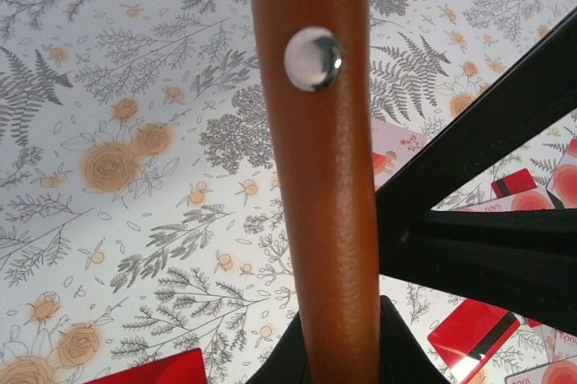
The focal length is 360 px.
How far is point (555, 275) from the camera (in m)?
0.070
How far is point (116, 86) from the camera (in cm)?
32.8
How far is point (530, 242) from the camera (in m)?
0.087
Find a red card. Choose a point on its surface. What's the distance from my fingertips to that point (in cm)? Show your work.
Where the fingertips would meet: pixel (349, 314), depth ≈ 9.5 cm
Red card: pixel (480, 325), depth ≈ 33.6 cm
Forward = object depth - fingertip depth = 33.6 - 9.5 = 24.1 cm
Right of the fingertips ≈ 12.9 cm
Down from the fingertips ≈ 9.9 cm
Straight-line distance = √(forward² + right² + down²) = √(24.1² + 12.9² + 9.9²) = 29.1 cm
